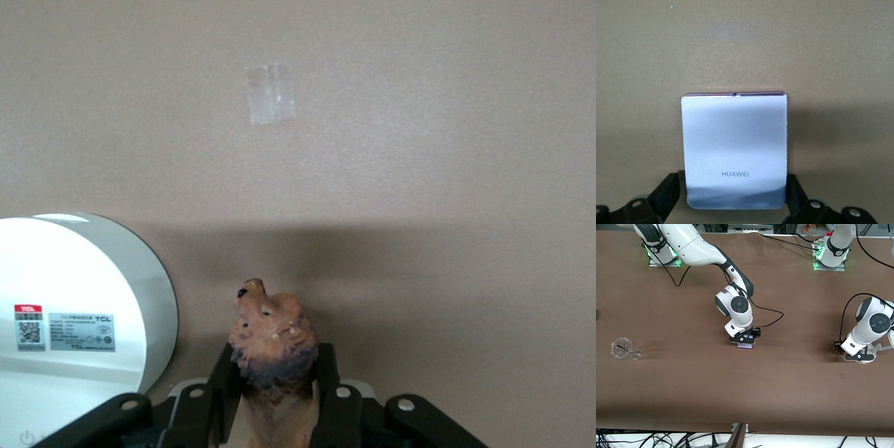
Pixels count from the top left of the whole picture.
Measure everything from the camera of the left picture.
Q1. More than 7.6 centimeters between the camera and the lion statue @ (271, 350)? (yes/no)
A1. Yes.

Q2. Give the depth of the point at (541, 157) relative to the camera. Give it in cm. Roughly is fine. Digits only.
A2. 18

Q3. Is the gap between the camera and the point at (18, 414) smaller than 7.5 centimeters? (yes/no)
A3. No.

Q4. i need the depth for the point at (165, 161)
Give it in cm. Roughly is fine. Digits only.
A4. 19

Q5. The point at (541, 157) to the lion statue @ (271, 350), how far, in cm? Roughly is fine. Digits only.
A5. 16

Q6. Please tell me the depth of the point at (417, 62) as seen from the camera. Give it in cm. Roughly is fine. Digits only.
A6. 18

